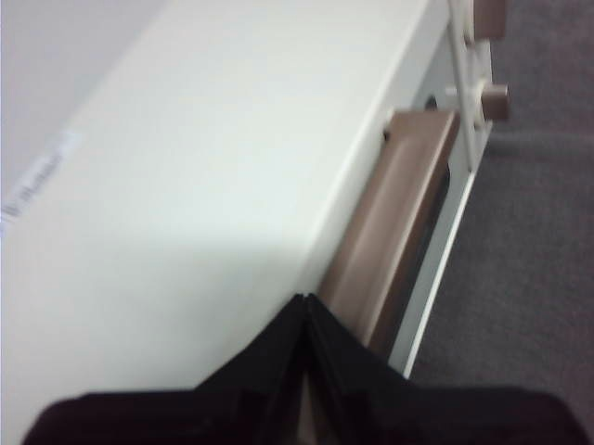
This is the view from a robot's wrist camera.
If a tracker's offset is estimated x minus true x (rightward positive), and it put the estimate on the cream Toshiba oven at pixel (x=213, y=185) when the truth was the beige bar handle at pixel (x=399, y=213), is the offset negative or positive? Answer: negative
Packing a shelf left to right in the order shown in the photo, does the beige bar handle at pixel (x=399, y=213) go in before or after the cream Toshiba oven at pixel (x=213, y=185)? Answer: after
